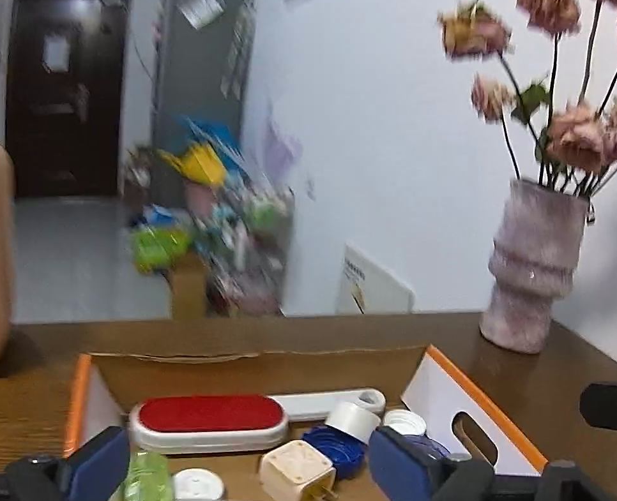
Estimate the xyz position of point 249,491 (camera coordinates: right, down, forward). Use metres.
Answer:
(-0.042, 0.182, 0.327)

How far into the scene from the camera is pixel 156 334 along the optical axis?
54.9 cm

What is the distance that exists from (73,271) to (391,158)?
82.94 inches

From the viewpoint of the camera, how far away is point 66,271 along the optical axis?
2633mm

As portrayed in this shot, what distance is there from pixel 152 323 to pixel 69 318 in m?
1.82

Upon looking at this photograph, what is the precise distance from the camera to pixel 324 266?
6.032 feet

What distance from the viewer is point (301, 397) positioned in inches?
16.61

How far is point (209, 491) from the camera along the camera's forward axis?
308mm

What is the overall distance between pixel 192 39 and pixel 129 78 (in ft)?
5.88

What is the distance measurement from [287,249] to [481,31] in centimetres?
182.3

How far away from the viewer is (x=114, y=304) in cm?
231.3

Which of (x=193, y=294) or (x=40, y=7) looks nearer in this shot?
(x=193, y=294)

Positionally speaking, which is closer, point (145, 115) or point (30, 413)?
point (30, 413)

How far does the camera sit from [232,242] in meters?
2.18

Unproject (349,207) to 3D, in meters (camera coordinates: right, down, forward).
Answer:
(0.143, -0.154, 1.676)

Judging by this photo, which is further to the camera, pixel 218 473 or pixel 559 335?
pixel 559 335

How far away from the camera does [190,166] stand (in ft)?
8.56

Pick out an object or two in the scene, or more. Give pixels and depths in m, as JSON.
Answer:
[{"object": "blue lid", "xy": [332, 447], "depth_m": 0.364}, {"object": "open cardboard box", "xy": [99, 394], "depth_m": 0.336}, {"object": "red-and-white oval case", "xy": [207, 421], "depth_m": 0.359}, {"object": "cream plug adapter", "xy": [299, 470], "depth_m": 0.316}, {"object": "green bottle", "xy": [145, 499], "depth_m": 0.270}, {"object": "white tape roll", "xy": [354, 419], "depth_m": 0.378}]
